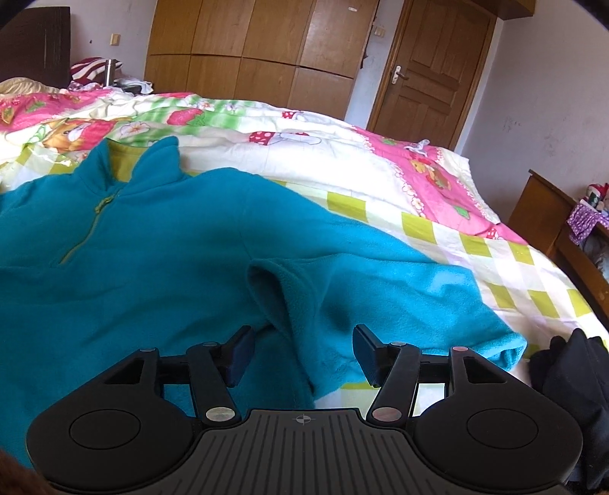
Of the two, the patterned quilt at (380, 167) and the sleeve at (399, 300), the farther is the patterned quilt.
When point (364, 195) and point (301, 94) are compared by distance to the camera, the closer is point (364, 195).
In this image, the depth of point (275, 296) is roughly 6.8 inches.
Looking through the camera, point (290, 285) is about 6.4 inches away.
Point (273, 392) is at a depth of 5.7 inches.
Point (325, 305) sits 7.4 inches from the camera.
The distance from the camera to point (278, 195) comes out to 11.7 inches.
Between the sleeve at (399, 300) and point (301, 94), the distance is 78.0 inches.
